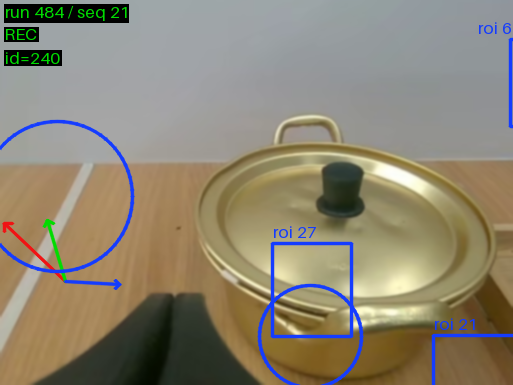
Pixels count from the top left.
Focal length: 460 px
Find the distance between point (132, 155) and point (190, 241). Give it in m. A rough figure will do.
0.15 m

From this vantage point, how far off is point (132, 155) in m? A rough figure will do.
0.47 m

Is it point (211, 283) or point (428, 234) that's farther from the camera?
Point (211, 283)

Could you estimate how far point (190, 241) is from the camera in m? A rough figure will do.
0.37 m

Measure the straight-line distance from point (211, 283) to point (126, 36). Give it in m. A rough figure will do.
0.24 m

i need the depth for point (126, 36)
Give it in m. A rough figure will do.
0.41 m

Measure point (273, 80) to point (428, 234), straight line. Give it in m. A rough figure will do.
0.23 m

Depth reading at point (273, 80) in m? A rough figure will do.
0.44 m

